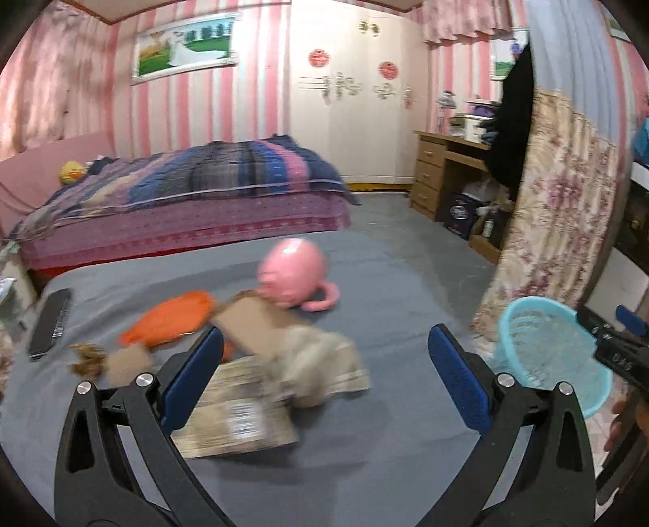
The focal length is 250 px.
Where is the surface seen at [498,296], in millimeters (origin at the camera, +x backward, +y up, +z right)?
(-726, -137, 619)

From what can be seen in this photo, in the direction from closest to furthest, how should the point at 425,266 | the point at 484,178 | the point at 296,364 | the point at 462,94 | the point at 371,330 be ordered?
the point at 296,364, the point at 371,330, the point at 425,266, the point at 484,178, the point at 462,94

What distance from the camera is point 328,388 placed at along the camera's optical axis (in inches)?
8.57

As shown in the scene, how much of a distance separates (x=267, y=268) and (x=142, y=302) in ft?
0.659

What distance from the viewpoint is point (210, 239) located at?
1.035 meters

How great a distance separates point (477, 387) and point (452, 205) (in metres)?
2.043

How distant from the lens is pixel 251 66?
7.047ft

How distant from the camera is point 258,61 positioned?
2138mm

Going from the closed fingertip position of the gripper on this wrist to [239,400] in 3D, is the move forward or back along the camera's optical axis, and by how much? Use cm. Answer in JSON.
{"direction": "forward", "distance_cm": 4.4}

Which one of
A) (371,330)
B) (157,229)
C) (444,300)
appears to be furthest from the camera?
(444,300)

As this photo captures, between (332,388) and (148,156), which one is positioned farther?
(148,156)

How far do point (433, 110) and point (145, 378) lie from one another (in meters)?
3.137

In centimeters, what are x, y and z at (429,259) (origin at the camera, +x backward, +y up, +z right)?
(-145.3, -1.0, 65.1)

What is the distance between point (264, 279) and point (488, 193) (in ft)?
6.122

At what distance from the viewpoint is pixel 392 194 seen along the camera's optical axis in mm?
2611

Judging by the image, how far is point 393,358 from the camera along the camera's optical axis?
25.2cm

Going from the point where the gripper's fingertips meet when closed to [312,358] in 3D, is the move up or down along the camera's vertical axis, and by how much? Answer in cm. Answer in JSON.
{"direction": "down", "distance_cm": 5.7}

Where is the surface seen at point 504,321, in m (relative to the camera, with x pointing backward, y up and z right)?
(-0.285, -0.092, 0.261)

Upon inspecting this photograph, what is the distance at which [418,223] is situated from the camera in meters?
1.947

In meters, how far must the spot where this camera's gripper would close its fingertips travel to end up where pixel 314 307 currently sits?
0.185

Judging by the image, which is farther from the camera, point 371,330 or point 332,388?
point 371,330

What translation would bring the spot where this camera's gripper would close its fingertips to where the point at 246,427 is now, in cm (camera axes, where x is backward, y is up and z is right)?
(-2.3, -9.5, -6.0)

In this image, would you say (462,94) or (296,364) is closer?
(296,364)

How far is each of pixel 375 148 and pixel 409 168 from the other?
494mm

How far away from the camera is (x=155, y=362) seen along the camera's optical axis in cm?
22.4

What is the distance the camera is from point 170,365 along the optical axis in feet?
0.238

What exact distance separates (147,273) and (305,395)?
34.0cm
